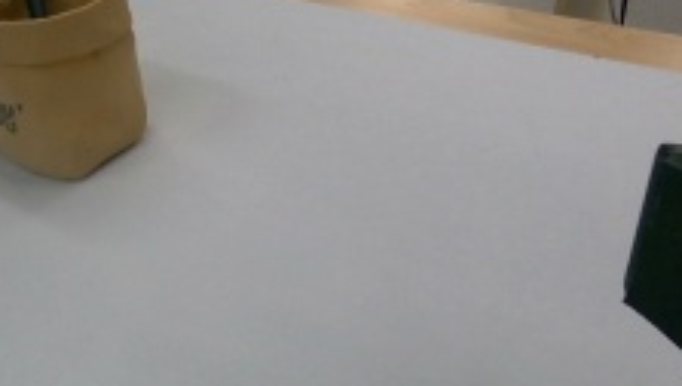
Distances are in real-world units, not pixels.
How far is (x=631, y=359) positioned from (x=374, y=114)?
0.167 meters

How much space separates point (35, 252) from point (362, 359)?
13.5 centimetres

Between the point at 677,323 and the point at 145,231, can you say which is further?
the point at 145,231

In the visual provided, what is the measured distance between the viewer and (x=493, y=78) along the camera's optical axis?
369 mm

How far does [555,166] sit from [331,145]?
3.88 inches

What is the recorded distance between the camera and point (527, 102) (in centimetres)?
34.7

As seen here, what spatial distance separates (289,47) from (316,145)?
0.356 feet

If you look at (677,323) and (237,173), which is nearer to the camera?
(677,323)

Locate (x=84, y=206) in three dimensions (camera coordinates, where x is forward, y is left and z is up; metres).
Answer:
(0.274, 0.110, -0.006)

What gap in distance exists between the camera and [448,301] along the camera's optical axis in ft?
0.772

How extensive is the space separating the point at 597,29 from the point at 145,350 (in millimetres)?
383

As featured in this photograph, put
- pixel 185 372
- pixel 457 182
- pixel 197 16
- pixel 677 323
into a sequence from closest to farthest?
pixel 677 323, pixel 185 372, pixel 457 182, pixel 197 16

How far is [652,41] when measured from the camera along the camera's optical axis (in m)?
0.451

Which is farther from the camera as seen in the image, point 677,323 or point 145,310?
point 145,310

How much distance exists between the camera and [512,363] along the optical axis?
0.703 ft

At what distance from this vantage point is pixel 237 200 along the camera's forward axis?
10.98 inches

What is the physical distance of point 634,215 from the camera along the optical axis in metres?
0.275

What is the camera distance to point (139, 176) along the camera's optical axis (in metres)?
0.292

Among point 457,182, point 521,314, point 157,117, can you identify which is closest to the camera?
point 521,314

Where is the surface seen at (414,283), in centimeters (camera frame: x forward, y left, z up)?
(24.2, -2.5, -3.2)

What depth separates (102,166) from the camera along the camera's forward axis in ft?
0.975

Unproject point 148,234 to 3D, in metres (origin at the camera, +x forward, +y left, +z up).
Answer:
(0.260, 0.078, -0.017)

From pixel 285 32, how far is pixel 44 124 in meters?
0.187
